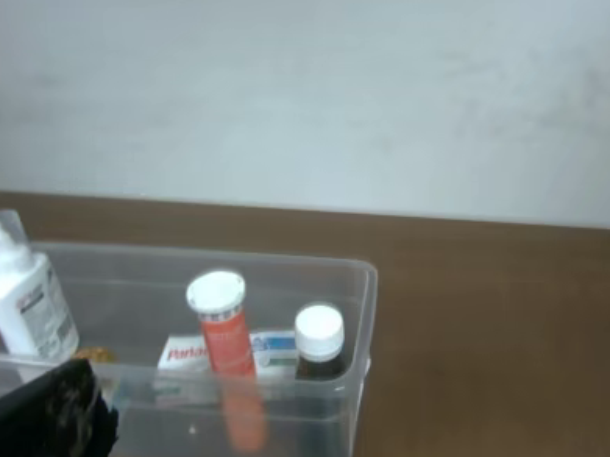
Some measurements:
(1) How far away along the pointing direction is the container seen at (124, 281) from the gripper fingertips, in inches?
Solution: 11.6
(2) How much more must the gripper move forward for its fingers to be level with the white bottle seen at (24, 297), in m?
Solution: 0.247
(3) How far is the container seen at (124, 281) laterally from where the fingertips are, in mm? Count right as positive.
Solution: -189
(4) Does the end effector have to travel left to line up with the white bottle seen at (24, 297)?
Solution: yep
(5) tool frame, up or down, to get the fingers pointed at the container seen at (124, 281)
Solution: down
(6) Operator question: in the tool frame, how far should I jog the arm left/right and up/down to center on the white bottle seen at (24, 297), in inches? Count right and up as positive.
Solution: [-9.6, -6.2]
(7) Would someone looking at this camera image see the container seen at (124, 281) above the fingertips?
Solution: yep
